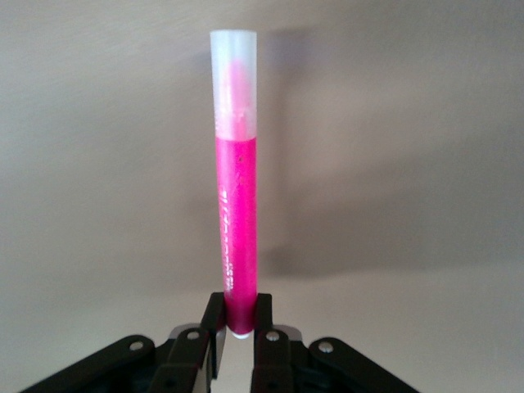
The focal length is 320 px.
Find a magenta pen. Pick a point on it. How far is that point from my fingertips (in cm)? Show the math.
Where the fingertips would meet: pixel (243, 313), depth ≈ 16.4 cm
Magenta pen: pixel (233, 47), depth ≈ 10.0 cm
Forward = object depth - fingertip depth = 10.0 - 16.4 = -6.4 cm
Right of the fingertips ≈ 0.1 cm
Down from the fingertips ≈ -10.7 cm
Distance = √(forward² + right² + down²) = √((-6.4)² + 0.1² + (-10.7)²) = 12.5 cm
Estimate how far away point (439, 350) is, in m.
0.20
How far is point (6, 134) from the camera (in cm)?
16.8
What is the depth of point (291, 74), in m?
0.14
